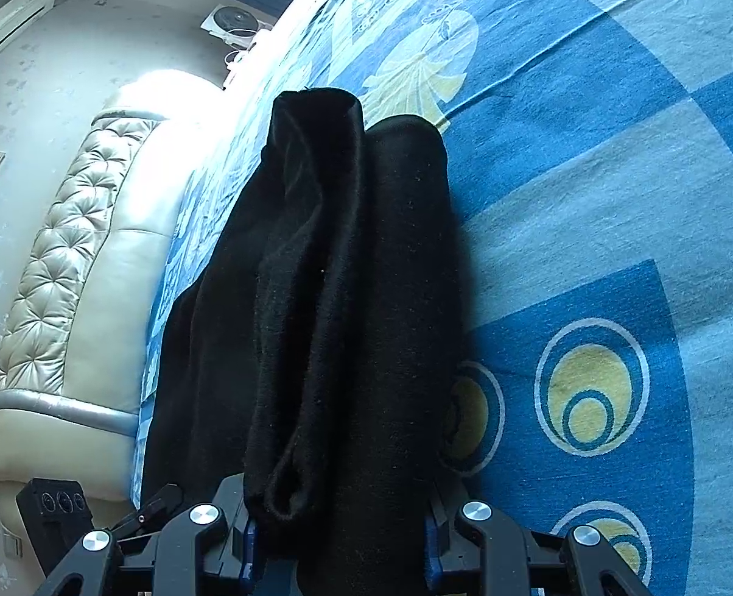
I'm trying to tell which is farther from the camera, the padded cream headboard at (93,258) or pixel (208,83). My answer is pixel (208,83).
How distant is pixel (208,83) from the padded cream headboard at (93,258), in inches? I get 44.5 inches.
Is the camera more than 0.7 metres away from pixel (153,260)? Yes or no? Yes.
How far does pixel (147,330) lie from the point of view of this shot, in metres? Roughly 1.000 metres from the viewpoint.
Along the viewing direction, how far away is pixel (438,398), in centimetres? About 8.4 centimetres.
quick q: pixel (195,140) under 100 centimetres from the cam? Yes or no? No.
